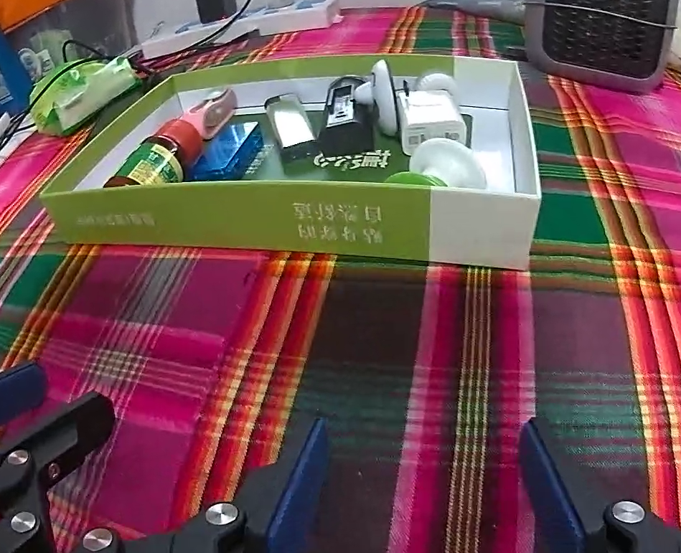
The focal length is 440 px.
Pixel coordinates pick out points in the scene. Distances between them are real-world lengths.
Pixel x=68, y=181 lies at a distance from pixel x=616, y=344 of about 27.5 cm.
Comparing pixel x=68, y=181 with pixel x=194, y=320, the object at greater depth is pixel x=68, y=181.
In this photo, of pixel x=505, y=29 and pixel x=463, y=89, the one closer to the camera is pixel x=463, y=89.
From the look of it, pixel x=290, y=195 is 15.8 cm from the camera.
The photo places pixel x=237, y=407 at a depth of 13.7 cm.
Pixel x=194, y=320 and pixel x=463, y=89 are 20.1 cm apart.
